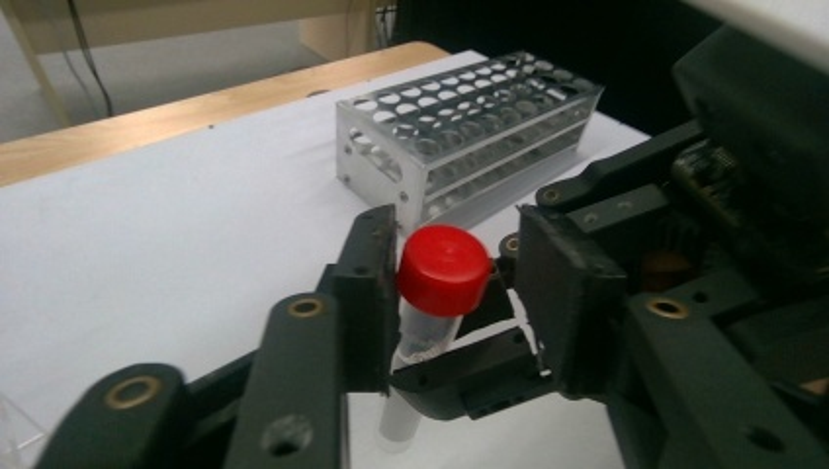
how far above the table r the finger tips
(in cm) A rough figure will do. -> 16 cm.
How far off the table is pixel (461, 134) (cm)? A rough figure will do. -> 7 cm.
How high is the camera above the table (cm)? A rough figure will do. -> 24 cm.
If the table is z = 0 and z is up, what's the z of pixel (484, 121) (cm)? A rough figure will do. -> 7 cm.
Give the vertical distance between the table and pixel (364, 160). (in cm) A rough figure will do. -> 4 cm.
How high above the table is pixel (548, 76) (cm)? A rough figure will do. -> 8 cm.
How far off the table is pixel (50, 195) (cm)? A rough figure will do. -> 0 cm.
